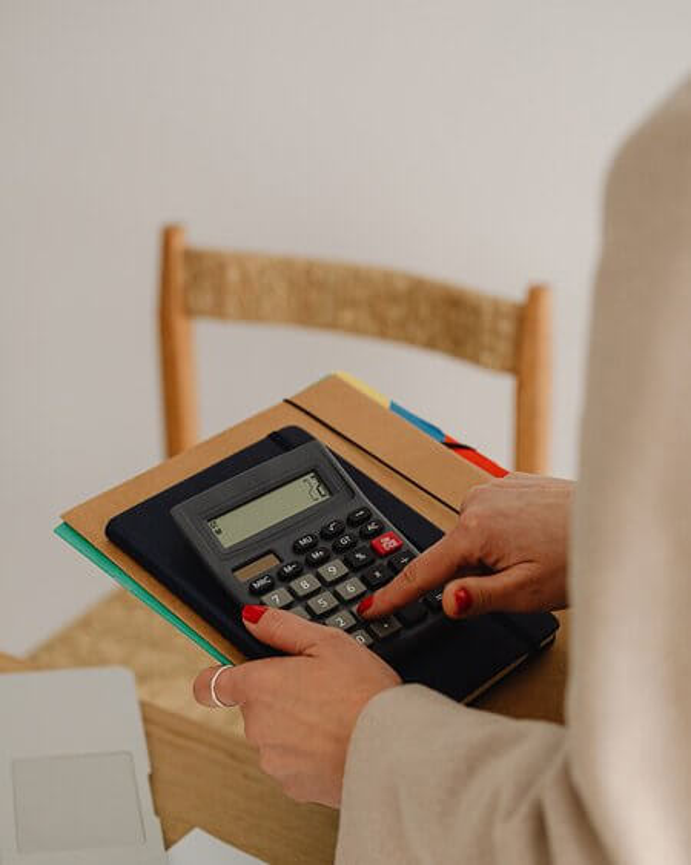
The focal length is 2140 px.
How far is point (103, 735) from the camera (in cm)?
149.9
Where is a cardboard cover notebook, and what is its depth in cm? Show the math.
Pixel: (370, 466)
Edges: (71, 512), (555, 623)
Apparent size = sqrt((555 - 71)^2 + (623 - 512)^2) = 497 px
Physical size ≈ 30.3 cm
Depth = focal length * physical size / apparent size = 2140 * 30.3 / 497 = 130.5 cm
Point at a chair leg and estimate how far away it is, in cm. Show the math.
Pixel: (177, 346)
Edges: (171, 226), (180, 450)
Apparent size = sqrt((180 - 171)^2 + (450 - 226)^2) = 224 px
Physical size ≈ 21.9 cm
Depth = focal length * physical size / apparent size = 2140 * 21.9 / 224 = 209.2 cm
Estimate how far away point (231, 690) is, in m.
1.226
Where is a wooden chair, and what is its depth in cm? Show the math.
Pixel: (353, 315)
Edges: (160, 297), (550, 352)
Apparent size = sqrt((550 - 160)^2 + (352 - 297)^2) = 394 px
Physical size ≈ 36.6 cm
Depth = focal length * physical size / apparent size = 2140 * 36.6 / 394 = 198.8 cm
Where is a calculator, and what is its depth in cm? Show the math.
Pixel: (306, 546)
Edges: (204, 490), (441, 623)
Apparent size = sqrt((441 - 204)^2 + (623 - 490)^2) = 272 px
Physical size ≈ 16.2 cm
Depth = focal length * physical size / apparent size = 2140 * 16.2 / 272 = 127.5 cm
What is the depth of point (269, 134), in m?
2.420
